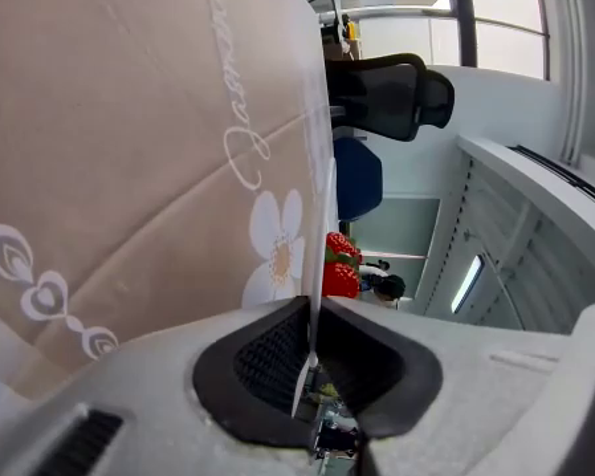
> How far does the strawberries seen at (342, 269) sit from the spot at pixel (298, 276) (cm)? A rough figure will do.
About 15 cm apart.
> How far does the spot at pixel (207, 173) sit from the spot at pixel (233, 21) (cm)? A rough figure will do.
About 13 cm apart.
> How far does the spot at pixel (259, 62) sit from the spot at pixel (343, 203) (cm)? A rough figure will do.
About 90 cm apart.
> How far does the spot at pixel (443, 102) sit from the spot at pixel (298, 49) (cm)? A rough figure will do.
About 83 cm apart.
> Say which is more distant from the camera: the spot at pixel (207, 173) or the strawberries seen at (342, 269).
The strawberries seen at (342, 269) is more distant.
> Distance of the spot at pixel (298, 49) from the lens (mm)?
It's roughly 213 mm from the lens.
